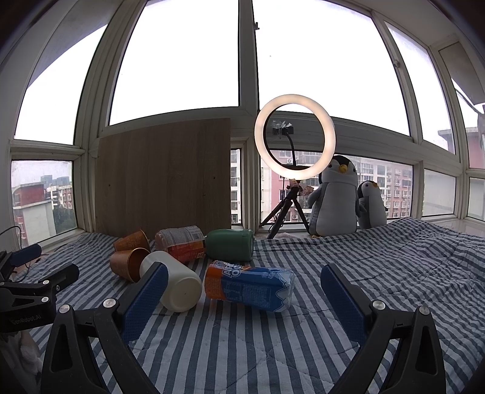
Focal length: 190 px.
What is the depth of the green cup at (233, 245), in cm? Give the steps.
Actual size ≈ 11.2 cm
Opposite edges: (205, 245), (253, 245)
Size in the image = 253 - 205 = 48 px
Depth = focal length × actual size / size in the image = 190 × 11.2 / 48 = 44.3 cm
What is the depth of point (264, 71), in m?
0.614
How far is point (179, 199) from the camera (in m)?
0.578
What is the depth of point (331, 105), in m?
0.638
